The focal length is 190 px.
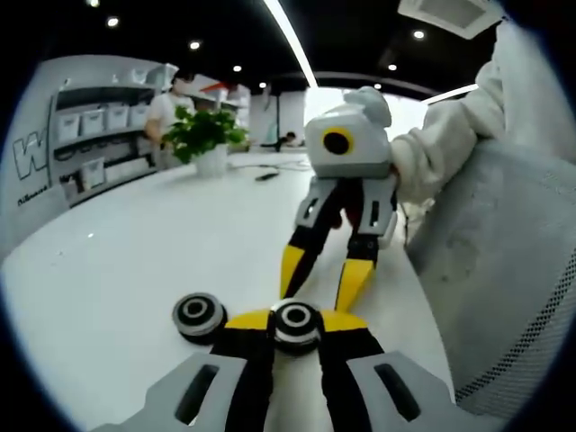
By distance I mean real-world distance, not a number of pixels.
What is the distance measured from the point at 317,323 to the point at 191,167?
1.208 meters

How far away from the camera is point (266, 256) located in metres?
0.220

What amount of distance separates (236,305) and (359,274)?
105 millimetres

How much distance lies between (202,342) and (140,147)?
2.956 metres

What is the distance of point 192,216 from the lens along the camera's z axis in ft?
1.083

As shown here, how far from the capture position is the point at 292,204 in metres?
0.390

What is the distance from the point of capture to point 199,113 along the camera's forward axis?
602 mm

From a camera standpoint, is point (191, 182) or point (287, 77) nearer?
point (191, 182)

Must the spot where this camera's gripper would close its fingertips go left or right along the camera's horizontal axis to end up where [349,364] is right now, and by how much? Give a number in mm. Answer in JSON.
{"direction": "right", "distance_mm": 17}

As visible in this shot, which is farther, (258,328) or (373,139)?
(373,139)

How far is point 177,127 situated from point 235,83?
4198mm

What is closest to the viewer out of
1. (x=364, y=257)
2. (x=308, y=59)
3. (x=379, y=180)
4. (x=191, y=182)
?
(x=364, y=257)

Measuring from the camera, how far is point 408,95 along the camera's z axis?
3710mm

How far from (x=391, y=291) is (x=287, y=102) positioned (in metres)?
5.485

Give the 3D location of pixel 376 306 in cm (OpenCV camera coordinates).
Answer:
(7.5, 7.6, 14.7)

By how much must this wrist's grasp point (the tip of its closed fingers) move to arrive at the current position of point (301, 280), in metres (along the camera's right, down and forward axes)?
(0.005, -0.007, 0.045)

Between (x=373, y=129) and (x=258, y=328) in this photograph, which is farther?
(x=373, y=129)

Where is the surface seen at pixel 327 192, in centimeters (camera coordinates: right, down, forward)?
(3.4, -2.8, 18.3)

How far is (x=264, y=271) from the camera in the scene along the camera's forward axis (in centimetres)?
19.5

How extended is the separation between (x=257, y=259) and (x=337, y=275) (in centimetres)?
9.1

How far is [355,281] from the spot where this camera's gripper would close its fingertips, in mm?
45

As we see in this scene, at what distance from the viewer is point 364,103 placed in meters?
0.134

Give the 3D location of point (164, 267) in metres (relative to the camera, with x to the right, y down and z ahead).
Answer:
(-0.152, 0.055, 0.186)

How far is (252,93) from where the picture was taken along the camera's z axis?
4.344m

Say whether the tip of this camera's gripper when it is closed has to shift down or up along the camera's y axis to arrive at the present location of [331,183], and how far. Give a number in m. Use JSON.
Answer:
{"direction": "up", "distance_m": 0.097}

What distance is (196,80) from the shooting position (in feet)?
8.585

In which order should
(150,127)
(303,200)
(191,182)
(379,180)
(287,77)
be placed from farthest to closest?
(287,77) > (150,127) > (191,182) > (303,200) > (379,180)
